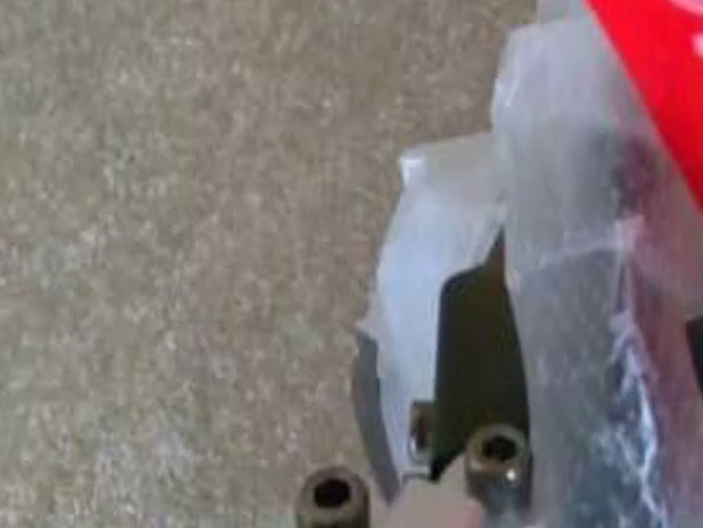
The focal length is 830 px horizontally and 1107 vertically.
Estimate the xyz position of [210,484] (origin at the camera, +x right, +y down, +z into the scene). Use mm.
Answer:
(-50, 61, 320)

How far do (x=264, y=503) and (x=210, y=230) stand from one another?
0.275 feet

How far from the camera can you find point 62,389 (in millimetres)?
330

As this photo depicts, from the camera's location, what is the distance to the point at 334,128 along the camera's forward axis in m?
0.353

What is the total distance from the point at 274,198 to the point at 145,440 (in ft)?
0.279

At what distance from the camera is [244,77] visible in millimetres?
359

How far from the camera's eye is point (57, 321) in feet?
1.104

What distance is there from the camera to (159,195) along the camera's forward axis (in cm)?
34.7

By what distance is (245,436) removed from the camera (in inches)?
12.75

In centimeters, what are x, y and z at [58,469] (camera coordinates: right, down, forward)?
(-10.4, 5.6, 32.3)

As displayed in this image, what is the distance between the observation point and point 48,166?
1.153 feet

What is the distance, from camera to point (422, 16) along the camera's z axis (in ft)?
1.197

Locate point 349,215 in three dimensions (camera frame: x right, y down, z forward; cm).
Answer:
(0.1, -1.5, 34.4)

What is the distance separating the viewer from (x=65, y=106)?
14.07 inches
